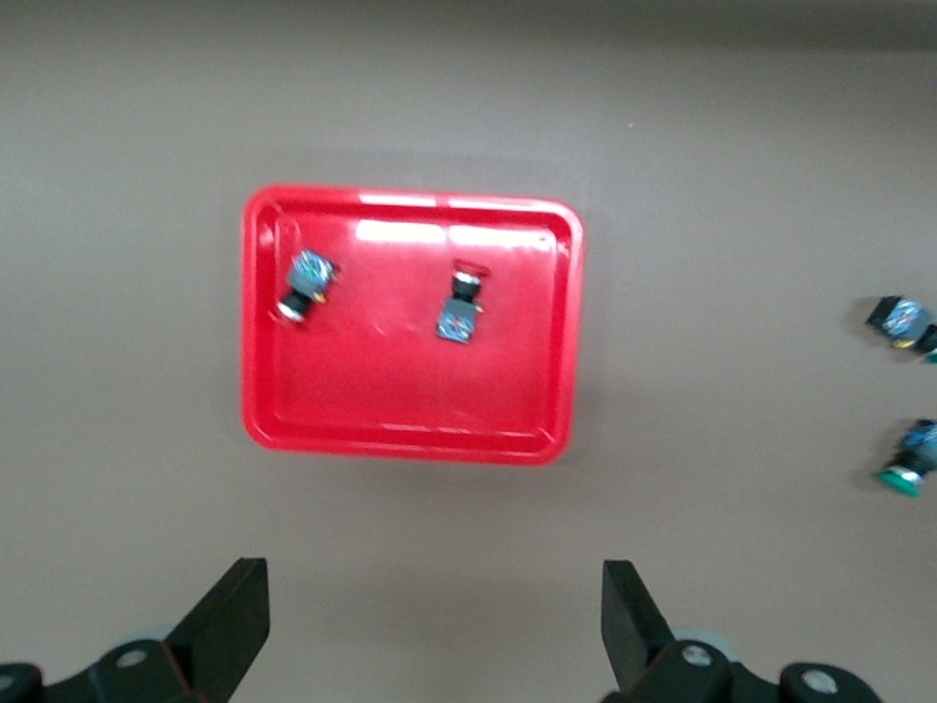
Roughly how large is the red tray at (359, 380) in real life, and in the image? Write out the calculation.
Physical span: about 32.8 cm
Edges: (244, 315), (577, 334)
Span in pixels = sqrt((577 - 244)^2 + (334 - 315)^2) = 334 px
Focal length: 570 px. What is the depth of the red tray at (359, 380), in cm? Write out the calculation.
Distance from the camera = focal length * physical span / span in pixels = 570 * 32.8 / 334 = 56.0 cm
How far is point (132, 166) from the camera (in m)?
0.564
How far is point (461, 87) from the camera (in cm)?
55.0
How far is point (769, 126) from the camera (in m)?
0.552
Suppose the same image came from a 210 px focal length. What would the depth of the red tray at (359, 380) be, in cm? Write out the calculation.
Distance from the camera = focal length * physical span / span in pixels = 210 * 32.8 / 334 = 20.6 cm
